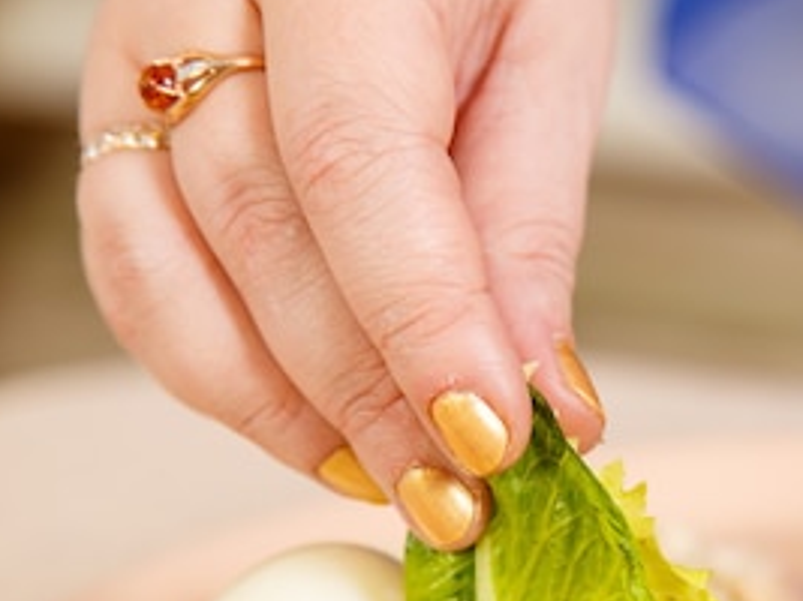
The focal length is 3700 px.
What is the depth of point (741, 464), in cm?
70.0
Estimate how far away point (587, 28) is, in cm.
56.3
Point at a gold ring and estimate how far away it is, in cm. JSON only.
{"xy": [187, 79], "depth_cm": 53.0}
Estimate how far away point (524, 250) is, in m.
0.54
